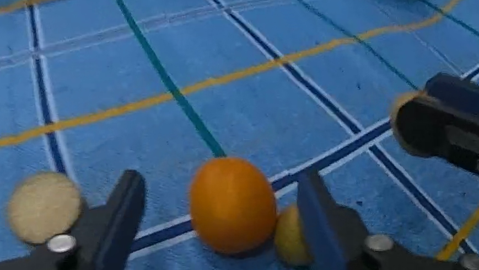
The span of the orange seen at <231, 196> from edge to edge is 3.4 centimetres.
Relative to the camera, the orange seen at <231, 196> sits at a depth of 12.1 centimetres.
